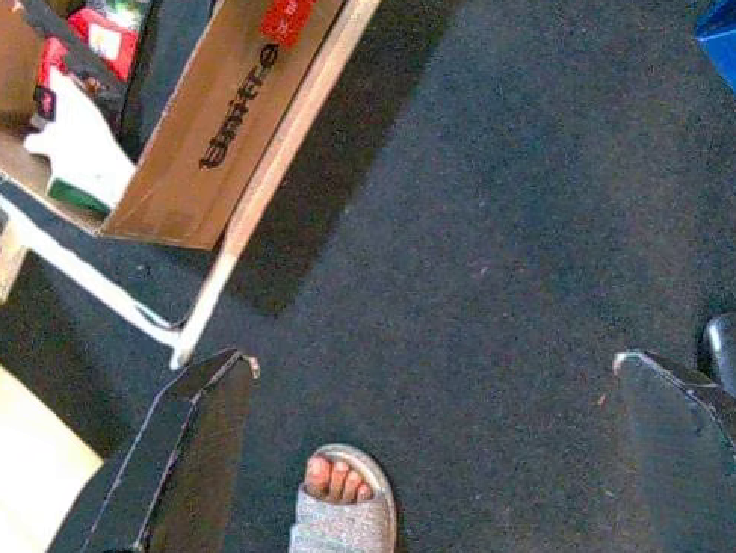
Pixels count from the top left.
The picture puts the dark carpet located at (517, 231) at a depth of 63.7 cm.
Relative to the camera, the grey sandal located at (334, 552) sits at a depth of 63.6 cm.
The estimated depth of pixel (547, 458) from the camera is 62.2 cm.
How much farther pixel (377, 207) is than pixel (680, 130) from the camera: 11.2 cm.
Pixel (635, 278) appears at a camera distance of 59.5 cm.
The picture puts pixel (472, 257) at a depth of 65.4 cm.
